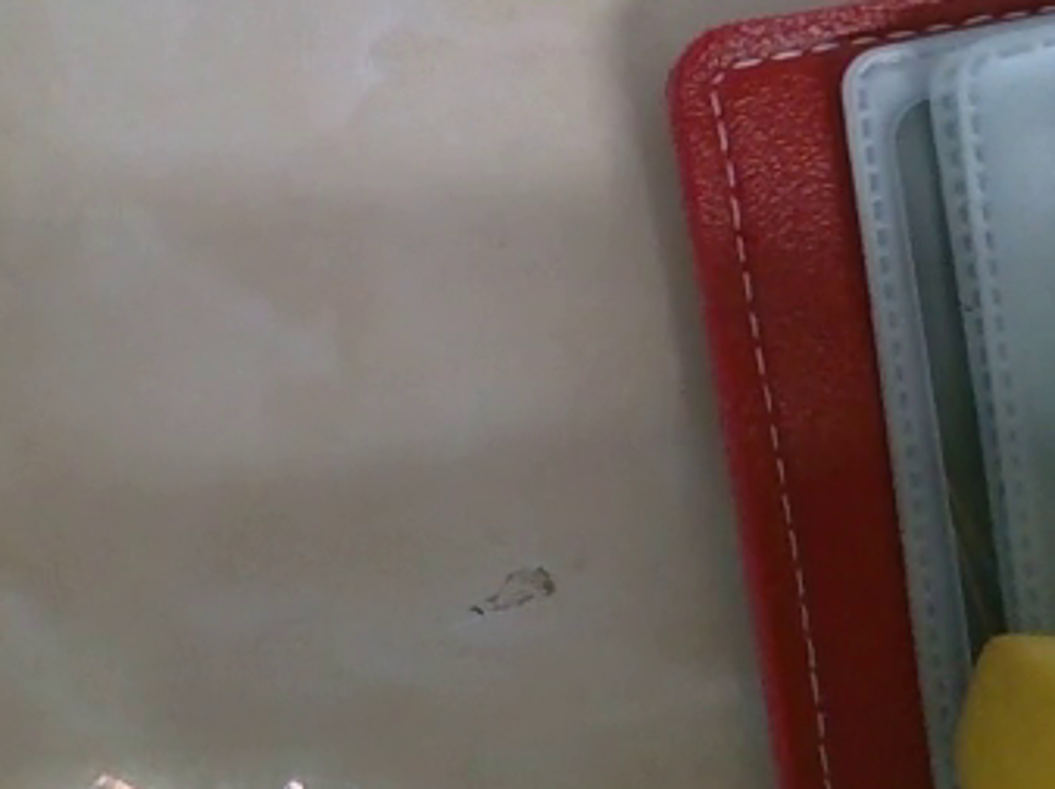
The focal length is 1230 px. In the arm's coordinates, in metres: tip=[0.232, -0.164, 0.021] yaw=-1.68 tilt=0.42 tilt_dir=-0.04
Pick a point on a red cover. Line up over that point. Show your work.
Red cover: at (760, 135)
Spot straight below the gripper: (362, 635)
Error right in the picture ≈ 0.032 m
Error up in the picture ≈ 0.043 m
Picture right, in the arm's axes = (cos(yaw), sin(yaw)) = (cos(-1.68), sin(-1.68)) = (-0.109, -0.994)
Picture up, in the arm's axes = (-sin(yaw), cos(yaw)) = (0.994, -0.109)
Move = error right × picture right + error up × picture up = 0.032 × (-0.109, -0.994) + 0.043 × (0.994, -0.109) = (0.039, -0.036) m
Goal = tip + move = (0.232, -0.164) + (0.039, -0.036) = (0.271, -0.200) m
Distance to move = √(0.039² + (-0.036)²) = 0.053 m
Already lined up (within 0.02 m)? 0.053 ≥ 0.02, so no
